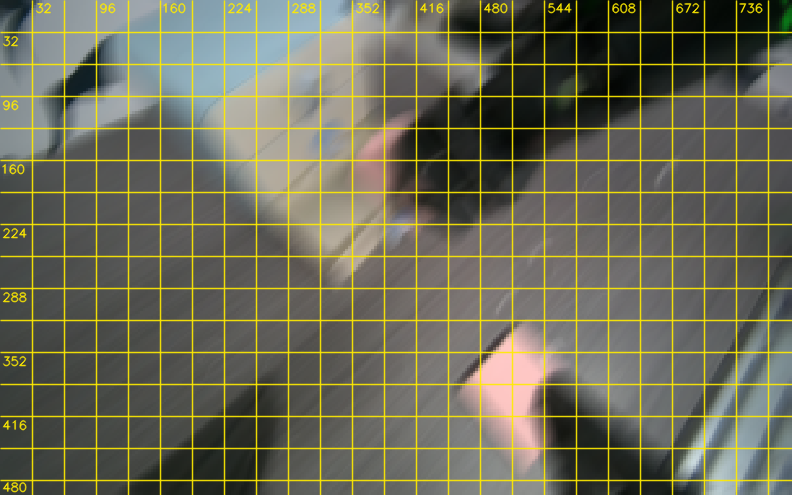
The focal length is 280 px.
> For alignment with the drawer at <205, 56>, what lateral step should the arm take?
14.9cm left
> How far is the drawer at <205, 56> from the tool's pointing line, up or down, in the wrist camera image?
10.9cm up
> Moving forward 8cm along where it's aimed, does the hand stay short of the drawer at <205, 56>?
yes
